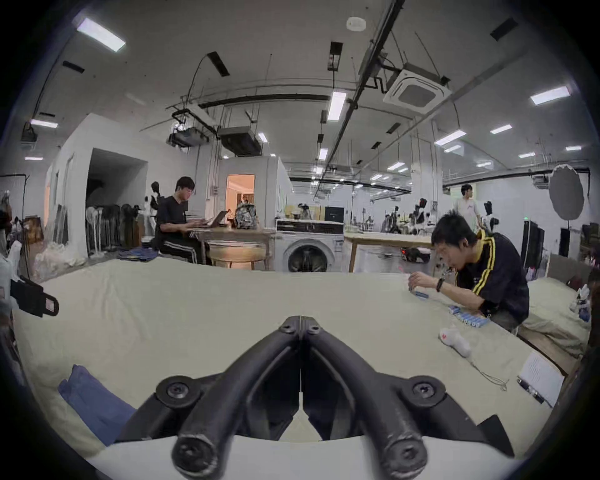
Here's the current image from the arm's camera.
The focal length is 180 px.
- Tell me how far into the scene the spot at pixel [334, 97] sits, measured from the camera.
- 2.864 metres.
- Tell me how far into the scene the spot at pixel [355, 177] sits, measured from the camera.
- 8.382 metres.
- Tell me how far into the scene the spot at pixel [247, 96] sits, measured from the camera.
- 3.180 metres.
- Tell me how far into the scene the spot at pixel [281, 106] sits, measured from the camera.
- 5.530 metres.
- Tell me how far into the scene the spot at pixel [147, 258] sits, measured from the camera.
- 0.846 metres.
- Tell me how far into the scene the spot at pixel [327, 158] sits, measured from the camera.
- 7.613 metres.
